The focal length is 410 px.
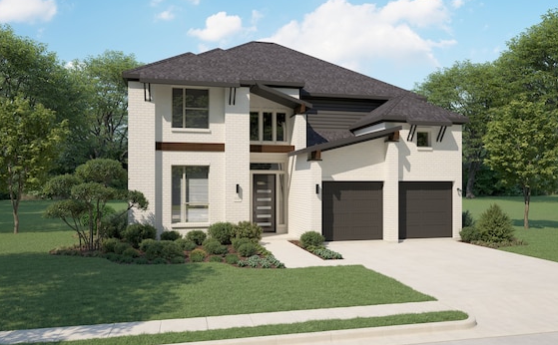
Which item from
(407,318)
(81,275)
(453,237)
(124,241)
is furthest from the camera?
(453,237)

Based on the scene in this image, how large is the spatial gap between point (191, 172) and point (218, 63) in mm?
4990

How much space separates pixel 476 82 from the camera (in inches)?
2004

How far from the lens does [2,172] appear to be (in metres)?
20.5

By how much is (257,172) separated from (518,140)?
13.9m

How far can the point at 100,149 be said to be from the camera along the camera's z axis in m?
52.2

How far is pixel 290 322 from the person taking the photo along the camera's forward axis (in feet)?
23.5

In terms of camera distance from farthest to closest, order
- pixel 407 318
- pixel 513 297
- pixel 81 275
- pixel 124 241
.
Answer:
pixel 124 241
pixel 81 275
pixel 513 297
pixel 407 318

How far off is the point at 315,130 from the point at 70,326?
14755 millimetres

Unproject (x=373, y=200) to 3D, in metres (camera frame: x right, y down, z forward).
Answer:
(4.12, 1.23, 17.86)

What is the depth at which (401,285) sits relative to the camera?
9856 mm

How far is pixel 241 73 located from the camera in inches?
712

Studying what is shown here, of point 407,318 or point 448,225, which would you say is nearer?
point 407,318

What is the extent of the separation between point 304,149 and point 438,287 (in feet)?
27.1

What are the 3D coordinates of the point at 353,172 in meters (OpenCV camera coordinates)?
(3.19, -0.02, 17.54)

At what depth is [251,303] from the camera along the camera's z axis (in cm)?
830

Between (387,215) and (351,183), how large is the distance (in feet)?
6.68

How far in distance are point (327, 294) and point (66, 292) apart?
228 inches

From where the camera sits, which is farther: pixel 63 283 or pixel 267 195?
pixel 267 195

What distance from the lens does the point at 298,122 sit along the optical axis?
1848cm

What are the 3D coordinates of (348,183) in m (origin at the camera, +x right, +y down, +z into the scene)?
(2.99, 0.49, 17.64)

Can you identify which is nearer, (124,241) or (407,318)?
(407,318)

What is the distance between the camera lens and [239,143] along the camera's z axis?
17.5m
